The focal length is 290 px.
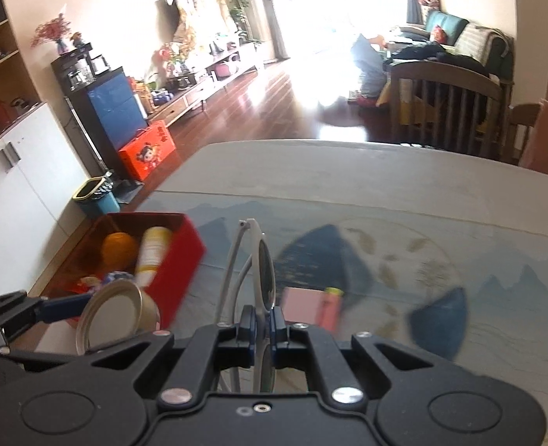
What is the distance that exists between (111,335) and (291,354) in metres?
0.160

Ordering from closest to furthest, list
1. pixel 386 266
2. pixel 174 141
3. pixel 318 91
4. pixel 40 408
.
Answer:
pixel 40 408
pixel 386 266
pixel 174 141
pixel 318 91

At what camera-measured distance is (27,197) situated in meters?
1.342

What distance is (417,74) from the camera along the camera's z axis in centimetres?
89.3

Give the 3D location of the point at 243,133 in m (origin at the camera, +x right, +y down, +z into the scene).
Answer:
(-0.255, -0.776, 2.437)

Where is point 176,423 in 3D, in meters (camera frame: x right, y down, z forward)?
(-0.019, 0.039, 0.044)

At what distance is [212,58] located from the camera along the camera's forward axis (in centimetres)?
319.2

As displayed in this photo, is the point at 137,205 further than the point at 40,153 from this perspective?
Yes

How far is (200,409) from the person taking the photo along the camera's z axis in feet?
0.162

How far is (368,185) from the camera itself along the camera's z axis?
0.433 m

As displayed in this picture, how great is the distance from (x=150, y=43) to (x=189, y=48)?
0.511 meters

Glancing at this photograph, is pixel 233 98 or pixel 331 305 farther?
pixel 233 98

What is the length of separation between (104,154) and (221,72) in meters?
2.033

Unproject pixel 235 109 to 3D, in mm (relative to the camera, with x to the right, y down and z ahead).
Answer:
(-402, -1234, 2960)

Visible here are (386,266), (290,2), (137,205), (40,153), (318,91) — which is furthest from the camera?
(290,2)

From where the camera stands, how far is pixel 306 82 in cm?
325.0

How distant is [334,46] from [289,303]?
313.2cm

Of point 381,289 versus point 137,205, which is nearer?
point 381,289

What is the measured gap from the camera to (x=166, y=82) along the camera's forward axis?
2.754 meters

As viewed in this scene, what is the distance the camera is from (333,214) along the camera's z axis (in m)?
0.401

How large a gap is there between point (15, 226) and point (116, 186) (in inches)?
35.96

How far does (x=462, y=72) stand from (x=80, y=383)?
119.4 centimetres

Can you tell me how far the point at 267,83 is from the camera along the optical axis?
11.380 feet
